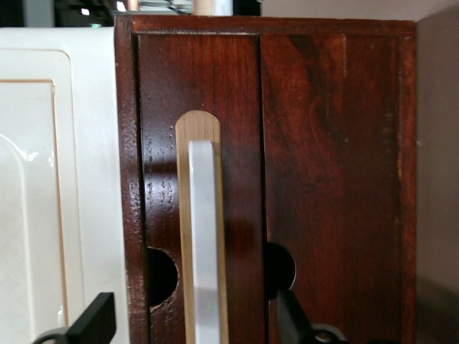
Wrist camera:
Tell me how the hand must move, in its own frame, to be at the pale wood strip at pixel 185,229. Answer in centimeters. left: 0.8 centimetres; up: 1.8 centimetres; forward: 3.9 centimetres
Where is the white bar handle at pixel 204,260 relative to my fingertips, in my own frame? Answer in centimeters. right: 0.6 centimetres; up: 0.9 centimetres; forward: 1.0 centimetres
